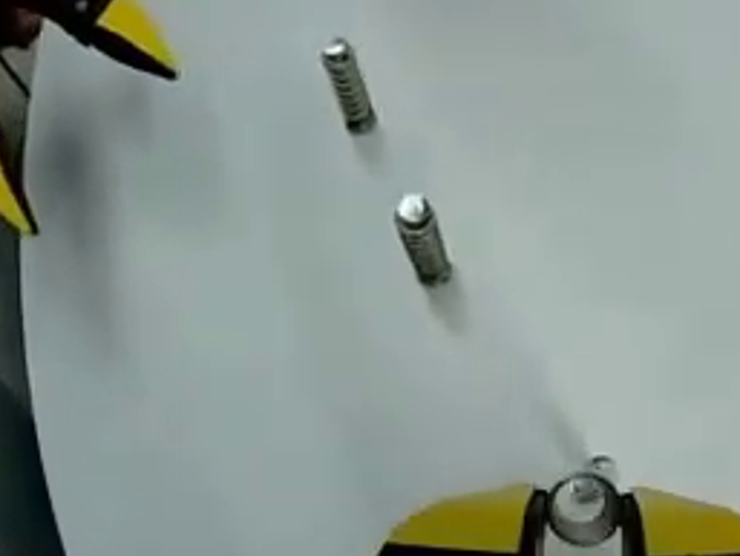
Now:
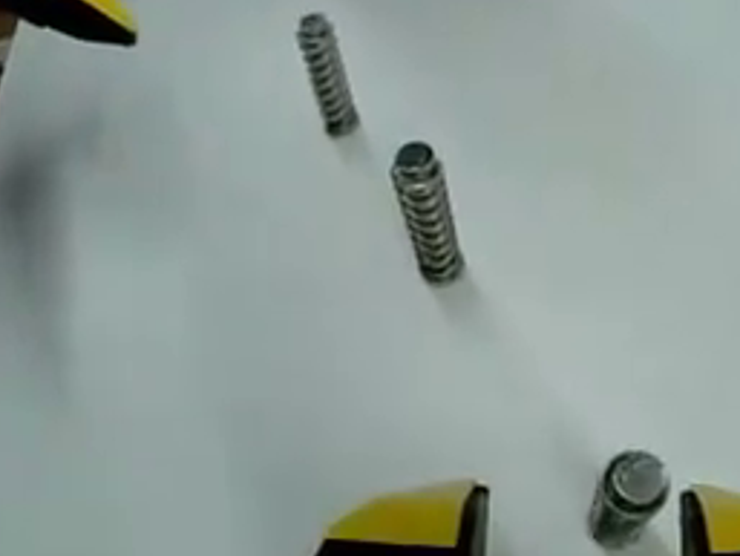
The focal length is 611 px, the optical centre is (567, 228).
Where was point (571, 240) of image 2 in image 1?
[546, 264]
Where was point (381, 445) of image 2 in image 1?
[378, 422]
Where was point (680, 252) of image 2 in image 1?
[636, 285]
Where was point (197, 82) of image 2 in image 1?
[232, 59]
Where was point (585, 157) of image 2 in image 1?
[571, 183]
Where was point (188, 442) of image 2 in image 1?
[227, 405]
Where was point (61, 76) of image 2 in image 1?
hidden
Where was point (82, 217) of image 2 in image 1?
[129, 190]
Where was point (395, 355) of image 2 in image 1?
[395, 350]
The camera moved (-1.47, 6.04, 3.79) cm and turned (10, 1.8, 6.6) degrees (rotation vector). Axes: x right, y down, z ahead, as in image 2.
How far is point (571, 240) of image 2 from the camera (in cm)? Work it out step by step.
Match in image 1: (546, 264)
Lens distortion: small
Corrected for the turn = (546, 264) rotated by (-10, -1.8, -6.6) degrees = (537, 377)
Disparity in y = 377 - 240 = 137 px
Pixels from centre = 377 - 228 = 149 px
Depth = (focal length * move down - pixels from centre * move ahead) / disparity = (611 * 6.04 - 149 * 3.79) / 137 = (3690.44 - 564.71) / 137 = 3125.73 / 137 = 22.8 cm
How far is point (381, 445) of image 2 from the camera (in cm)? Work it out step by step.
Match in image 1: (378, 422)
Lens distortion: too large to triangulate
Depth ~ 17.8 cm
